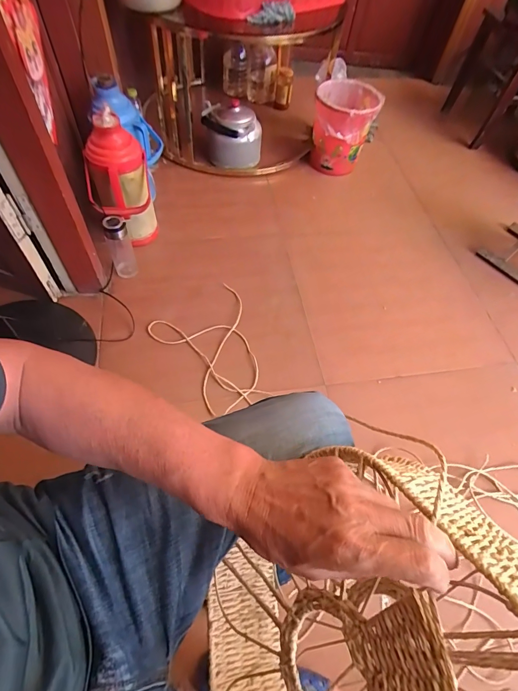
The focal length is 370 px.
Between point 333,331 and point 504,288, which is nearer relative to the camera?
point 333,331

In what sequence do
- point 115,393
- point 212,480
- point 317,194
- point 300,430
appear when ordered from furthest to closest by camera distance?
point 317,194
point 300,430
point 115,393
point 212,480

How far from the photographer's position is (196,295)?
110.5 cm

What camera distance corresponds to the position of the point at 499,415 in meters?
0.97

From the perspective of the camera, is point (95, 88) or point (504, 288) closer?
point (95, 88)

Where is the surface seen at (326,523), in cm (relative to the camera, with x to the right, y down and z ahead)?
(4.6, 12.1, 24.8)

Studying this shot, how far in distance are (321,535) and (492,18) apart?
7.230ft

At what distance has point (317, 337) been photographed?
1.07 m

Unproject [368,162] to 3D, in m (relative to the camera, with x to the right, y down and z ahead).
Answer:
(0.441, -0.739, 1.477)

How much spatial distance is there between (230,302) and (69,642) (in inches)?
35.28

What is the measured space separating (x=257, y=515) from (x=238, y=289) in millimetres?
932

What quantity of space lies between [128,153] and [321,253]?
25.62 inches

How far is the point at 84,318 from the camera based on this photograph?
1032 millimetres

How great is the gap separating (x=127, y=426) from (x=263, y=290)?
887 millimetres

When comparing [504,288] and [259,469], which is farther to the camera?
[504,288]

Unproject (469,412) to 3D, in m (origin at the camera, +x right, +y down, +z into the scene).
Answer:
(0.561, 0.179, 0.972)

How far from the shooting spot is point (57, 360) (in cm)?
34.1

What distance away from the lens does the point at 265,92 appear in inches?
65.84

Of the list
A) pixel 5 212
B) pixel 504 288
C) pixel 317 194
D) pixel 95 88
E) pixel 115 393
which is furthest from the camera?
pixel 317 194

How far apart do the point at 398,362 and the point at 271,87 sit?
1.38 meters

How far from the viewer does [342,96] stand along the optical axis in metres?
1.33

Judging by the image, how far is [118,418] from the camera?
1.006 feet

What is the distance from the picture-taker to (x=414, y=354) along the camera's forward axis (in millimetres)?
1080
